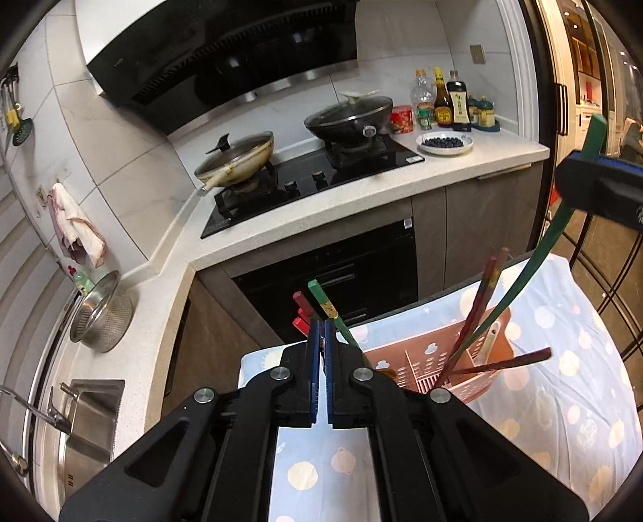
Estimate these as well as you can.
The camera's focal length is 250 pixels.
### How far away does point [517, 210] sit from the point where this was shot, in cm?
73.2 cm.

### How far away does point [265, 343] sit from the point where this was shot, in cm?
100.3 cm.

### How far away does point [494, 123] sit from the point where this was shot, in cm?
74.0 cm.

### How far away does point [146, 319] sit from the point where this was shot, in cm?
53.0 cm.

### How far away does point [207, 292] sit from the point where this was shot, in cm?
73.9 cm.

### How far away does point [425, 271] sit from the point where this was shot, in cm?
85.8 cm.

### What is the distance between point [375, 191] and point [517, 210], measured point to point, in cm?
63.1 cm.

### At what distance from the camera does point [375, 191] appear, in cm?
62.4 cm.

